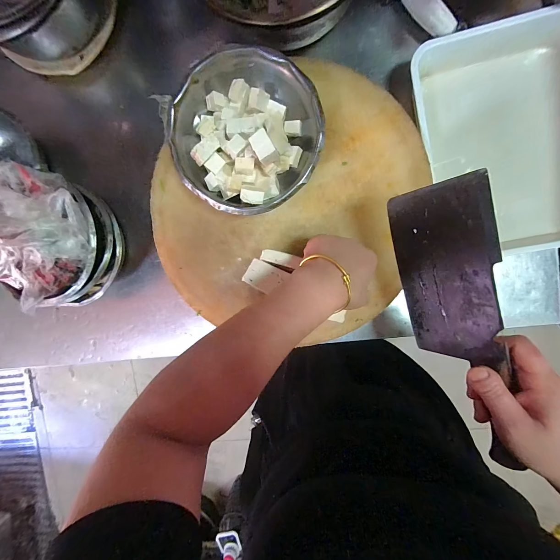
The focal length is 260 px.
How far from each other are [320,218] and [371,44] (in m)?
0.286

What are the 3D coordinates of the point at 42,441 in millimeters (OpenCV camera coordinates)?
(-1312, 895, 1450)

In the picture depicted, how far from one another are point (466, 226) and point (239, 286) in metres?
0.293

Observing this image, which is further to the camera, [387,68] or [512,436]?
[387,68]

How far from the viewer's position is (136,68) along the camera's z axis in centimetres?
49.1

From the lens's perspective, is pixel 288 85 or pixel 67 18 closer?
pixel 288 85

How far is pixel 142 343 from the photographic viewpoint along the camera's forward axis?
1.659 feet

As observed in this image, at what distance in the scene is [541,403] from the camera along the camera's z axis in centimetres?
22.9

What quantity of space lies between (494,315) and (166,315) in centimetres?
46.9

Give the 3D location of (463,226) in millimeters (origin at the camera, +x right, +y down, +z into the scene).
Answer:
(170, -50, 242)

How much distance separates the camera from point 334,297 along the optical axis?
26.7 centimetres

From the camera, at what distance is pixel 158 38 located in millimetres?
470

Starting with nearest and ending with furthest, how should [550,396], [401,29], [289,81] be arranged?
[550,396]
[289,81]
[401,29]

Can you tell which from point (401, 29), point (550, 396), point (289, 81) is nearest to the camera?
point (550, 396)

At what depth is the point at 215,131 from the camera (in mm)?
358

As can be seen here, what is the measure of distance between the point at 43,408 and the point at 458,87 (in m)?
2.073

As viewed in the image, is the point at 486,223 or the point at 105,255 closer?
the point at 486,223

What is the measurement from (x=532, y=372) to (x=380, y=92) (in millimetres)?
371

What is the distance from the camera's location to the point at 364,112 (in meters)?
0.363

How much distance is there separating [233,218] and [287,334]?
0.233 meters

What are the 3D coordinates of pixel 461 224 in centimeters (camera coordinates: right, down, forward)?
(16.8, -5.2, 24.3)

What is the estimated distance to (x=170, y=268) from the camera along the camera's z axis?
41.1 centimetres

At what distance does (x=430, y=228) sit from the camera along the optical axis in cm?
27.1
